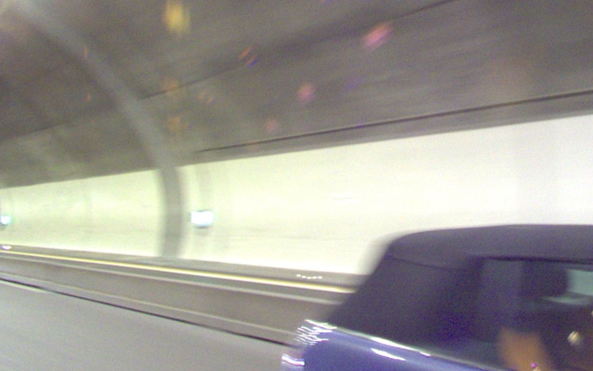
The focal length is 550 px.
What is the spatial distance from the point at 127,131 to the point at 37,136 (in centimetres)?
733

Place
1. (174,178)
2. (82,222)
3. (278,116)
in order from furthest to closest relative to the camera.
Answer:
(82,222) > (174,178) > (278,116)

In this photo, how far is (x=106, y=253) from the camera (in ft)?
74.2

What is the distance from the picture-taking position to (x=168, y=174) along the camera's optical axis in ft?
62.5

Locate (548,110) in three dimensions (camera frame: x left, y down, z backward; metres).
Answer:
(-4.36, -1.27, -9.05)

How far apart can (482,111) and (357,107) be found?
3.03m

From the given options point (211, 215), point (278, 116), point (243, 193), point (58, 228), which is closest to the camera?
point (278, 116)

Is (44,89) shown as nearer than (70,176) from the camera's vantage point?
Yes

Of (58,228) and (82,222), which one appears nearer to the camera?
(82,222)

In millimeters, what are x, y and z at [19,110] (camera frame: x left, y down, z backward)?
(10938, -2864, -23957)

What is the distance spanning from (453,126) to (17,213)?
89.9 feet

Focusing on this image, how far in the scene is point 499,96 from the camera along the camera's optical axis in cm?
959

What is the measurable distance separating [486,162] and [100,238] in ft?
58.0

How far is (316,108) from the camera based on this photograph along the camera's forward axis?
42.8 feet

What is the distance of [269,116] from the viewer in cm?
1428

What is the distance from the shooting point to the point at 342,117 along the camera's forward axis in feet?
41.3

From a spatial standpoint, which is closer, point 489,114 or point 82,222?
point 489,114

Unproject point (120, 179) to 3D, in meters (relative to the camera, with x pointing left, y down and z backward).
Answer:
(6.52, -0.18, -21.84)

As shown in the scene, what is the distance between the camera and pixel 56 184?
2661cm

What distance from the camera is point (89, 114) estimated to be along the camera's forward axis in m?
20.6

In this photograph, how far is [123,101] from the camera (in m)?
18.4

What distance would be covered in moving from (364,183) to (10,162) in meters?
22.9

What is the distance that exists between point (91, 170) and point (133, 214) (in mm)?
3389
